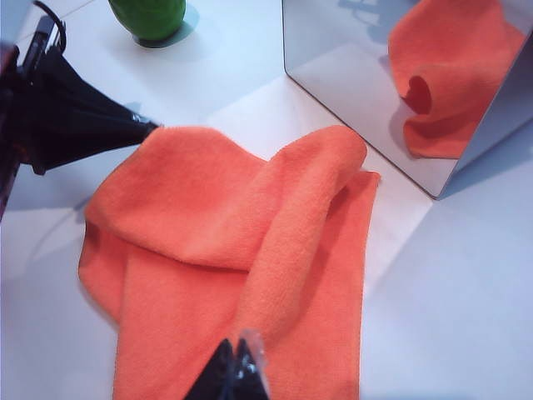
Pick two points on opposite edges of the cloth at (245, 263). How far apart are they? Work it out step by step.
True span ≈ 21.4 cm
Edge pixels: (80, 263), (362, 263)
Span in the image = 362 - 80 = 282 px
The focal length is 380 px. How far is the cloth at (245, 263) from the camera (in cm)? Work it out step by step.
Distance = focal length · true span / span in the image = 380 · 21.4 / 282 = 28.8 cm
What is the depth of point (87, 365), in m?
0.27
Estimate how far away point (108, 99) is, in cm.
27.2
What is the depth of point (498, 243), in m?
0.27
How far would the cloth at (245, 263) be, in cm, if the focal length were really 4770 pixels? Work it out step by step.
Distance = focal length · true span / span in the image = 4770 · 21.4 / 282 = 362.0 cm
